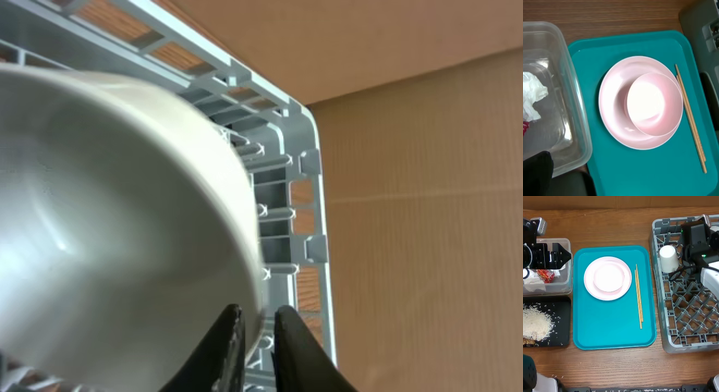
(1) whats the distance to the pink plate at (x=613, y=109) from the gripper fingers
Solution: My estimate: 0.25m.
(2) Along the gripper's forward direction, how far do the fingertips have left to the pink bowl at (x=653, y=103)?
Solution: Something like 0.26m.
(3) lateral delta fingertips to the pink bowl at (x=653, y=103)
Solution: Roughly 0.03m right for the pink bowl at (x=653, y=103).
